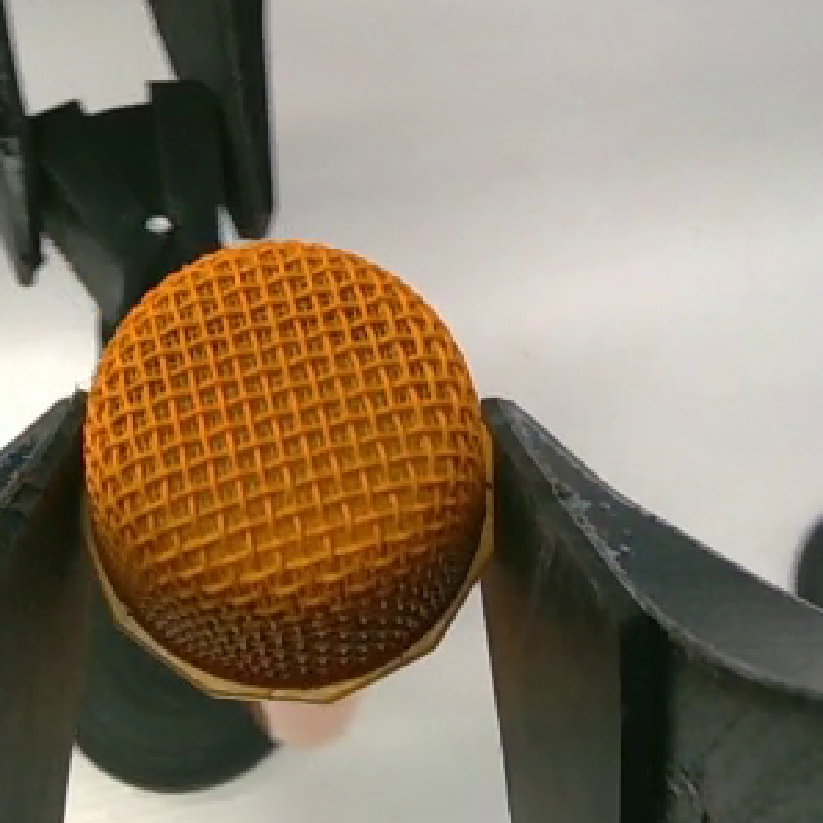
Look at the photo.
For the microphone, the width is 0.04 m.
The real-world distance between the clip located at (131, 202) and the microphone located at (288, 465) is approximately 0.09 m.
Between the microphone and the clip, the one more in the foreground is the microphone.
